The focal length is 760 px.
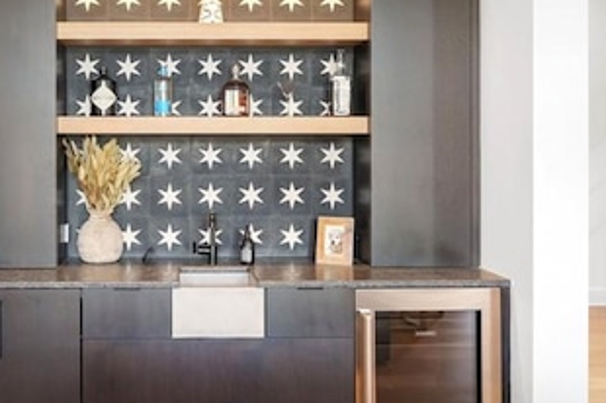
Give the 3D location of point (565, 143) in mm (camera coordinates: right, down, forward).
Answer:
(979, -227, 3078)

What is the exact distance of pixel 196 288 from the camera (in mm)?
3079

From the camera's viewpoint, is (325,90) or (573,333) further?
(325,90)

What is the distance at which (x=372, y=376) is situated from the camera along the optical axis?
3201mm

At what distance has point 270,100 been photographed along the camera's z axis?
12.4 ft

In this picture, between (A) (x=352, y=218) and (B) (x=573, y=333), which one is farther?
(A) (x=352, y=218)

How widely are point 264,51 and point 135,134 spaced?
0.79 metres

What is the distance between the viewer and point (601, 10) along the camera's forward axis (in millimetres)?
6987

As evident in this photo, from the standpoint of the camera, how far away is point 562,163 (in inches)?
121

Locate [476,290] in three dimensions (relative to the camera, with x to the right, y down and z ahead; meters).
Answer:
(0.68, 0.35, 3.26)

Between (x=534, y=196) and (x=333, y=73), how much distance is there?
3.88 feet

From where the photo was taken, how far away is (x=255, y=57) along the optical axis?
3.75 metres

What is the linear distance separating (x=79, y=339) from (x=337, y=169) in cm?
151

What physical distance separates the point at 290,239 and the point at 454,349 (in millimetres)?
937

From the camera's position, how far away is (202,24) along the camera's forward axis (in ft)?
11.1

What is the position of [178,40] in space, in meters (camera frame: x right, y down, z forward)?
(-0.57, -0.74, 3.43)

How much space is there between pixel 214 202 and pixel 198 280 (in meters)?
0.54

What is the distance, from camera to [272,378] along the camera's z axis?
10.4 ft

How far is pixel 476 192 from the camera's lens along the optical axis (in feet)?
11.5

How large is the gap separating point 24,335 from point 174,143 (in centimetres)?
120
